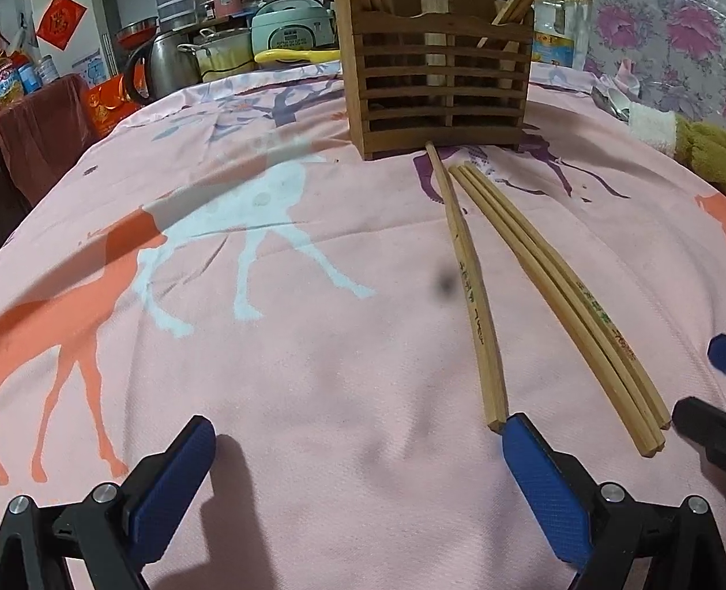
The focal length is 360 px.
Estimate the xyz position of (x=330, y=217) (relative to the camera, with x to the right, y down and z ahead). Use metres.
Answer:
(-0.019, -0.045, 0.205)

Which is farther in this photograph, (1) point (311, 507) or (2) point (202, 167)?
(2) point (202, 167)

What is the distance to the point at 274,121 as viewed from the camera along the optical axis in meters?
0.334

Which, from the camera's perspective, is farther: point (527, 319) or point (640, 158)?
point (640, 158)

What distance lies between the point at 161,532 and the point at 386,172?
0.779ft

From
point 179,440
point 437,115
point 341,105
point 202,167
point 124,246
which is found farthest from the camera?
point 341,105

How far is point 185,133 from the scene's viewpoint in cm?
36.2

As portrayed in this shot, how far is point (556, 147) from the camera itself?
0.915ft

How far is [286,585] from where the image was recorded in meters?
0.076

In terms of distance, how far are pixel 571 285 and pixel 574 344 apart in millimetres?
36

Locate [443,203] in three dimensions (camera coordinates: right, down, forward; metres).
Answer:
(0.049, -0.056, 0.209)

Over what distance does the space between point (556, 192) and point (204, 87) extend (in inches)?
22.37

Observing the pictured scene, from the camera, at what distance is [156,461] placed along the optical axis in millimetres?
75

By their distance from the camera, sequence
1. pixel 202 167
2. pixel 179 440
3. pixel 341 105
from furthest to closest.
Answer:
pixel 341 105, pixel 202 167, pixel 179 440

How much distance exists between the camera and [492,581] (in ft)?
0.241

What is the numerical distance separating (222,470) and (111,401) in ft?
0.221

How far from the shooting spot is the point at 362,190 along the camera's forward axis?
0.735ft

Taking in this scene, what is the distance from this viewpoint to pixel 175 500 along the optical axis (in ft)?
0.240

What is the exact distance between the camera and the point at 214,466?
105mm

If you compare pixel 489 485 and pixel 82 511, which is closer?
pixel 82 511

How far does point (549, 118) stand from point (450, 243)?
0.938 ft

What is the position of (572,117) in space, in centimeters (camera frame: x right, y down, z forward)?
(24.5, -21.3, 32.7)

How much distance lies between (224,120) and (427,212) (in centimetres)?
31.7
